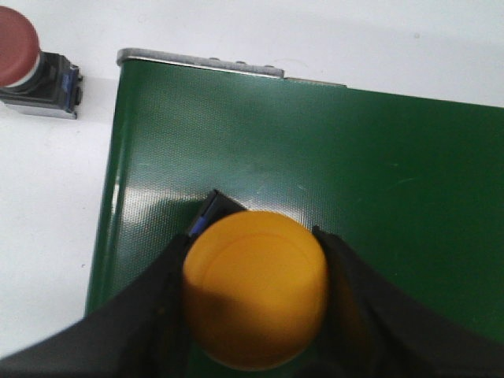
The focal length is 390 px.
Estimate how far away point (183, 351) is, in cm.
10.5
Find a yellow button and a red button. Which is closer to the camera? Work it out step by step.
Yellow button: at (254, 297), depth ≈ 10.0 cm
Red button: at (20, 50), depth ≈ 17.4 cm
Depths: 10.0 < 17.4
Closer: yellow button
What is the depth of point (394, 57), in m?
0.279
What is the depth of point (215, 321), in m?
0.100
